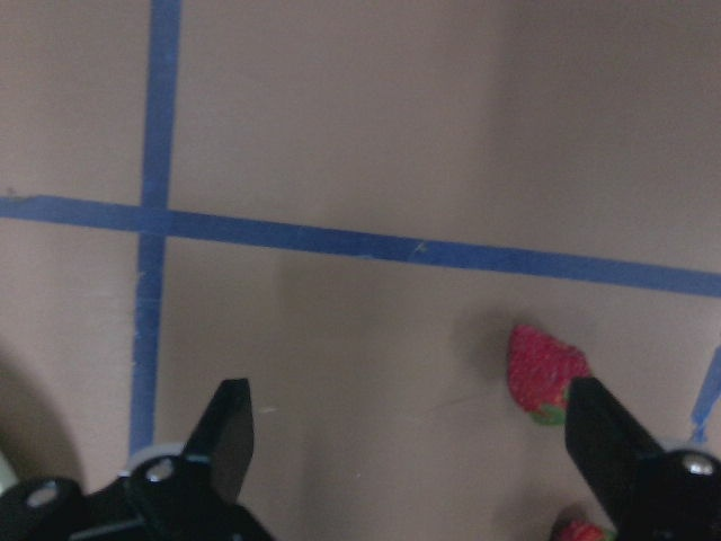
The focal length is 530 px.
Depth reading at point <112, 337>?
20.3 centimetres

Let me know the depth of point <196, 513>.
8.4 centimetres

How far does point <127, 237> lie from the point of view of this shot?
19.3 centimetres

